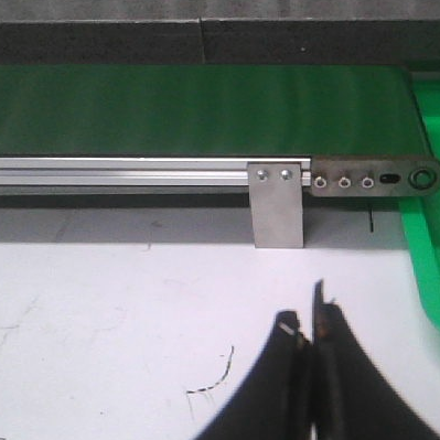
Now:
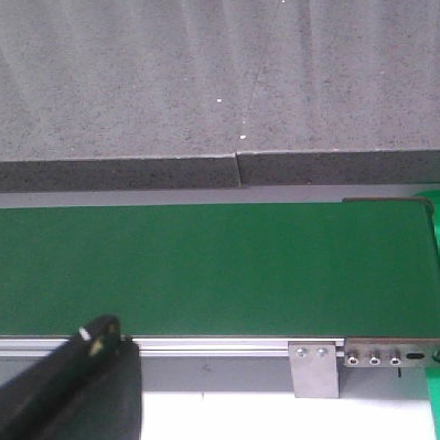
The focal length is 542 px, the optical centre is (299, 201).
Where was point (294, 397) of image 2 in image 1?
[254, 248]
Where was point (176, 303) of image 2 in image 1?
[122, 132]
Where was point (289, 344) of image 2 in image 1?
[248, 164]
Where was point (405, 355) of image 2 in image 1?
[378, 178]
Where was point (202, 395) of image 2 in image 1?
[148, 246]
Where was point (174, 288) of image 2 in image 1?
[121, 121]
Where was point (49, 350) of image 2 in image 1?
out of view
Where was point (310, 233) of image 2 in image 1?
[278, 85]
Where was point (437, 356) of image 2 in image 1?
[414, 180]
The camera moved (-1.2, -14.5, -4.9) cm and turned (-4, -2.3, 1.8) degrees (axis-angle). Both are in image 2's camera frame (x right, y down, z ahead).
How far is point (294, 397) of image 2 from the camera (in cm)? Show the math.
Match in image 1: (254, 248)
Lens distortion: small
With the camera's turn undone = (254, 248) rotated by (4, 2.3, -1.8) degrees = (277, 211)
Shift in y = 211 − 397 = -186 px
Pixels from centre = 211 − 201 = 10 px
Depth = (focal length × move down − pixels from centre × move ahead) / shift = (542 × (-14.5) − 10 × (-4.9)) / (-186) = (-7859 − (-49)) / (-186) = -7810 / (-186) = 42.0 cm
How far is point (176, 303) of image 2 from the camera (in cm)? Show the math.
Match in image 1: (122, 132)
Lens distortion: small
With the camera's turn undone = (122, 132) rotated by (4, 2.3, -1.8) degrees = (141, 100)
Shift in y = 100 − 303 = -203 px
Pixels from centre = 100 − 201 = -101 px
Depth = (focal length × move down − pixels from centre × move ahead) / shift = (542 × (-14.5) − (-101) × (-4.9)) / (-203) = (-7859 − 494.9) / (-203) = -8353.9 / (-203) = 41.2 cm
